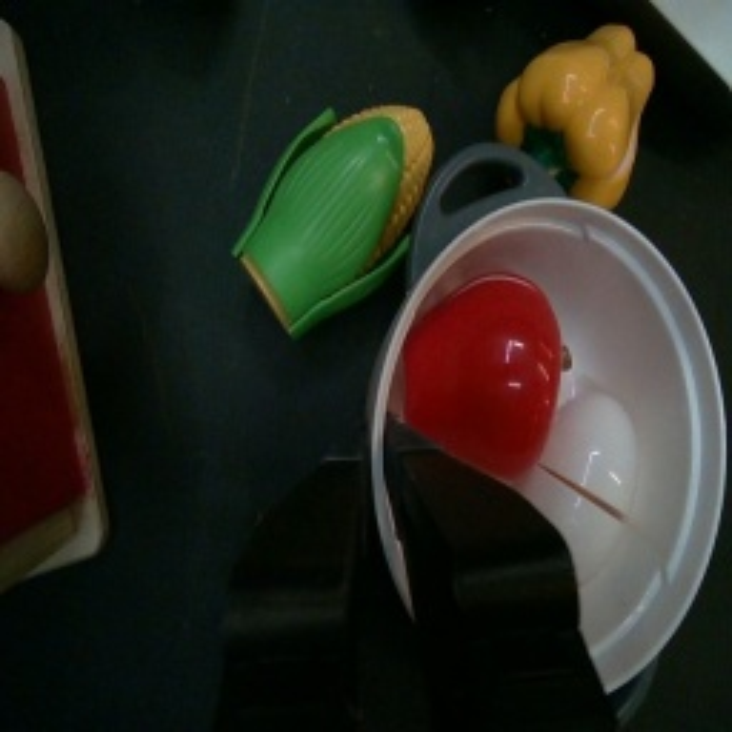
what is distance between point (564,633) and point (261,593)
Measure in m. 0.048
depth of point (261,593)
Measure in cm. 7.0
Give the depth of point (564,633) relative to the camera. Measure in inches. 2.8
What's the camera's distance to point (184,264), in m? 0.157
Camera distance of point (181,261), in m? 0.157
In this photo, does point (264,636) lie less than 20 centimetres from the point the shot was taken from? yes
